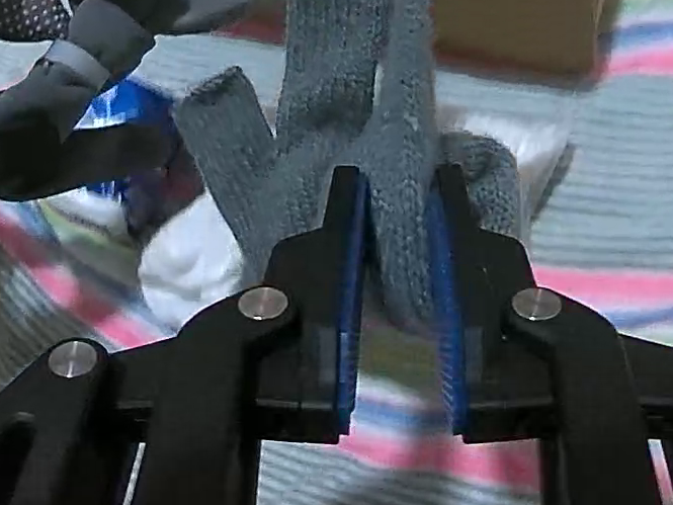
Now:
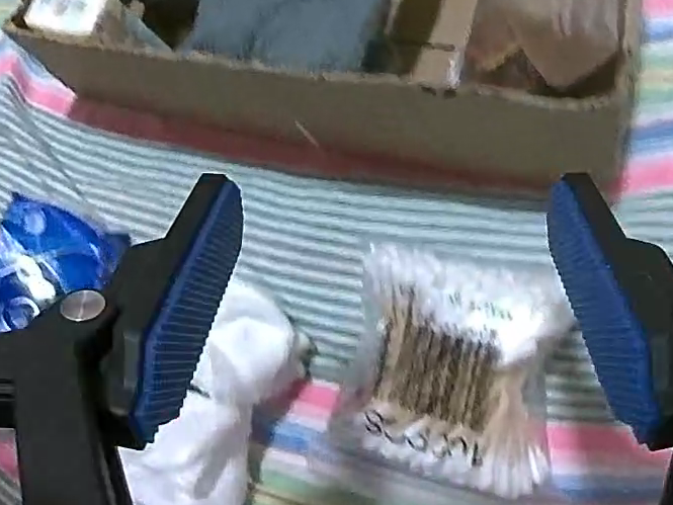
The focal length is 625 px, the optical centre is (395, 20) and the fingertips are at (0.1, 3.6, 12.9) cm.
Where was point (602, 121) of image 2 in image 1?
[580, 6]
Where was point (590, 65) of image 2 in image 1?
out of view
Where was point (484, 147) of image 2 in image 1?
[484, 27]
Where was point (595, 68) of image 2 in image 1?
out of view
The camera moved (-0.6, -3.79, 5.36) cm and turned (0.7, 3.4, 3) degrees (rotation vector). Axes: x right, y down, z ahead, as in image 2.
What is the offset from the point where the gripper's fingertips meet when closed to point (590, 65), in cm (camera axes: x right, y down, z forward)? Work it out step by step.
Same point in image 1: out of view, so can't triangulate
Estimated depth ~ 17.3 cm
Right of the camera ~ 5.6 cm
Down from the camera ~ 1.3 cm
From the fingertips = (right, down, depth) - fingertips = (5.6, 1.3, 17.3) - (0.1, 3.6, 12.9) = (5.5, -2.3, 4.4) cm
Is that point where the fingertips would close? no
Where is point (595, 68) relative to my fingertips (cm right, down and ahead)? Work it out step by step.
Same point in image 1: out of view, so can't triangulate
Estimated depth ~ 17.2 cm
Right of the camera ~ 5.7 cm
Down from the camera ~ 1.4 cm
From the fingertips = (right, down, depth) - fingertips = (5.7, 1.4, 17.2) - (0.1, 3.6, 12.9) = (5.6, -2.2, 4.3) cm
Is that point where the fingertips would close? no
